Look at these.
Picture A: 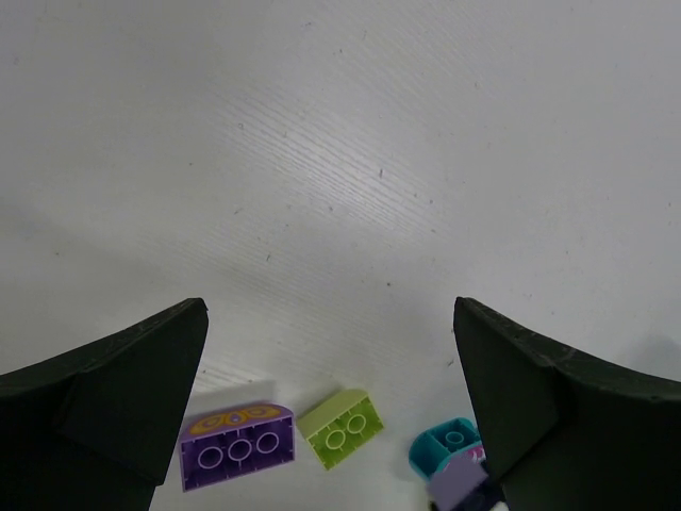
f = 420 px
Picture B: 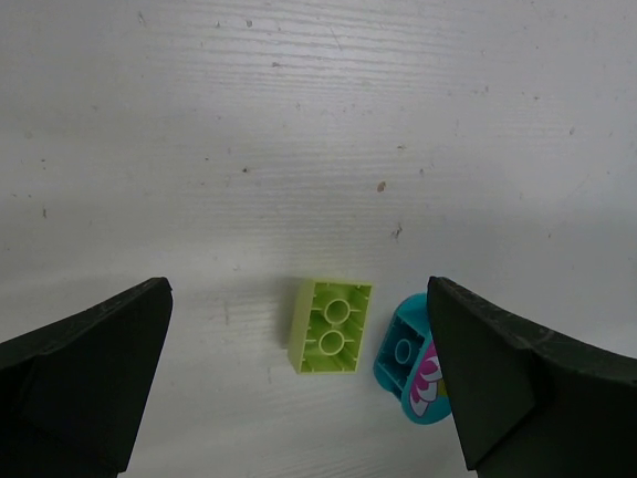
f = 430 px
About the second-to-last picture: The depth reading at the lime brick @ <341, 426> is 26.2cm.
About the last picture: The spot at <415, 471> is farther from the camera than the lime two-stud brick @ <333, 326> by 6.6cm.
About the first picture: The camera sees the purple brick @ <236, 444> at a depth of 23.8cm.
